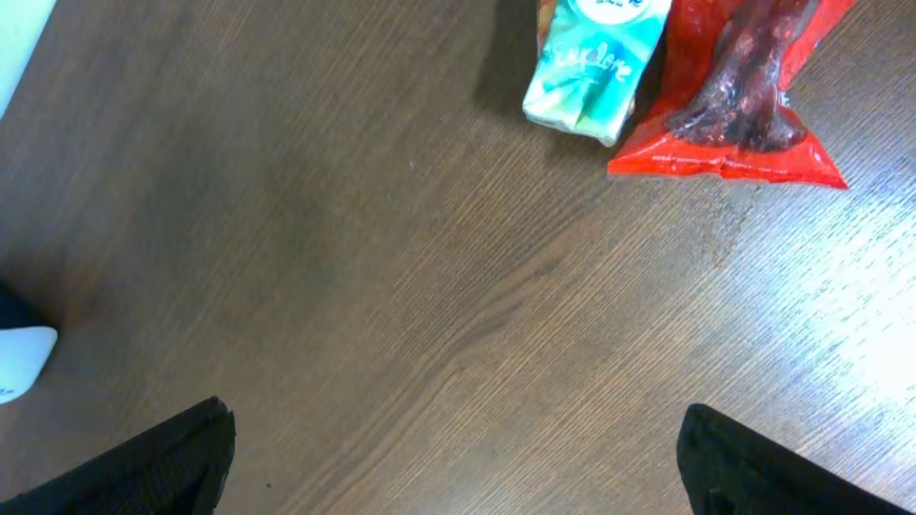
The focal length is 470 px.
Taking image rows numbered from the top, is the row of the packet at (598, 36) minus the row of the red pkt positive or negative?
negative
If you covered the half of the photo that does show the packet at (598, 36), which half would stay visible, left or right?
left
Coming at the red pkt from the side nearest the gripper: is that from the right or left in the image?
left
